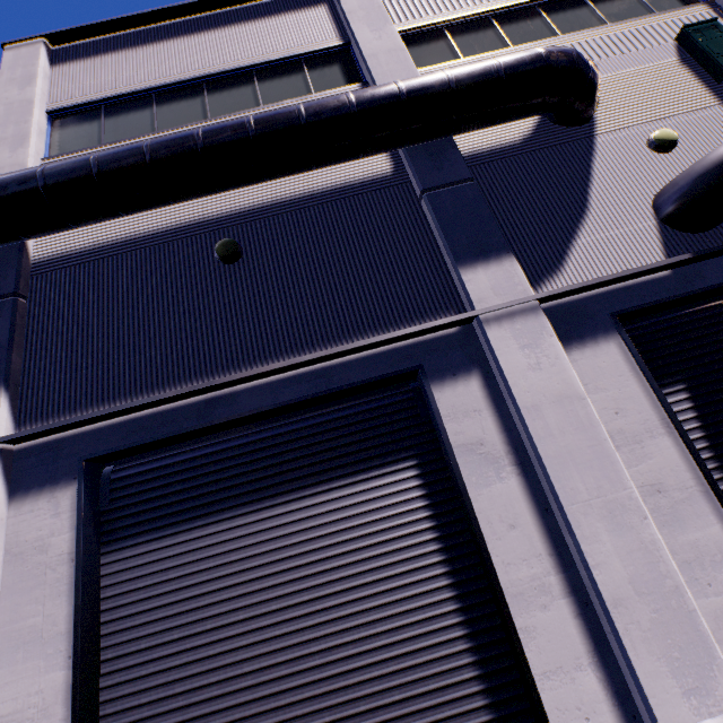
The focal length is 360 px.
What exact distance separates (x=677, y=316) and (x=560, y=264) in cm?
199

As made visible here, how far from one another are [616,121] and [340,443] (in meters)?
7.94

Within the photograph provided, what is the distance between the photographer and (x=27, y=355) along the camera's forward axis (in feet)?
19.0

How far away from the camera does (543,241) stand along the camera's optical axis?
237 inches

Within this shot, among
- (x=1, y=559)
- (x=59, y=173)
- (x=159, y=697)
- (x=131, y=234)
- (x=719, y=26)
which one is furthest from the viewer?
(x=719, y=26)

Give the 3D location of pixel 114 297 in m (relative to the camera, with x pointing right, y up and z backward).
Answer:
(-4.17, 1.08, -6.11)

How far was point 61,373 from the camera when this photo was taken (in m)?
5.65

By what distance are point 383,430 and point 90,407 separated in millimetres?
4390

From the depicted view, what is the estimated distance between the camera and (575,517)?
14.2ft

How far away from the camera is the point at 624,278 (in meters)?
5.53

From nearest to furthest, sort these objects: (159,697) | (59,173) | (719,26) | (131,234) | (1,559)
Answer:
1. (159,697)
2. (1,559)
3. (59,173)
4. (131,234)
5. (719,26)

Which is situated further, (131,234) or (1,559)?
(131,234)

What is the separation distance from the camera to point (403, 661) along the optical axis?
14.2 ft

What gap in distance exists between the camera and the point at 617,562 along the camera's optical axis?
4.13 m

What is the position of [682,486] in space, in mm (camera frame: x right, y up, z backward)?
(4063, -1578, -4570)

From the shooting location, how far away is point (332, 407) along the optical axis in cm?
559

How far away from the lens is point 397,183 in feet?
21.9

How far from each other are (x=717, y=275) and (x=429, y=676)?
23.1ft

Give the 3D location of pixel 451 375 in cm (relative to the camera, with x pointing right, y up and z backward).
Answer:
(131, -21, -527)

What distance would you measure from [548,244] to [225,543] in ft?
22.0

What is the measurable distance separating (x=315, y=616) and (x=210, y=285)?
513 cm

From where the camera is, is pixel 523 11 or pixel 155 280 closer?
pixel 155 280

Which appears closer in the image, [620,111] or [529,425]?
[529,425]
